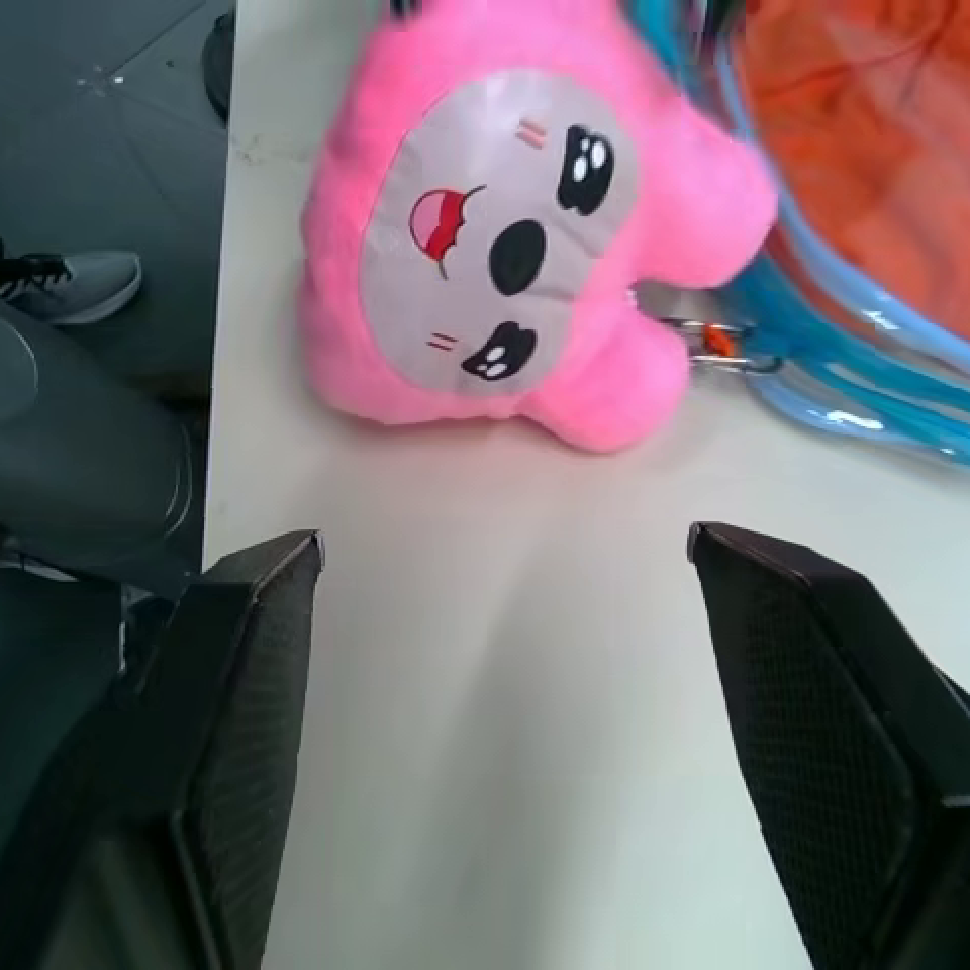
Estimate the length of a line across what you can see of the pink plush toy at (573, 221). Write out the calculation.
Actual size ≈ 9.3 cm
Edge pixels: (313, 188), (758, 245)
Size in pixels = √((758 - 313)² + (245 - 188)²) = 449 px
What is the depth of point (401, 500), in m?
0.186
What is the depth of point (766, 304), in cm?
19.4
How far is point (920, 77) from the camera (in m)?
0.227
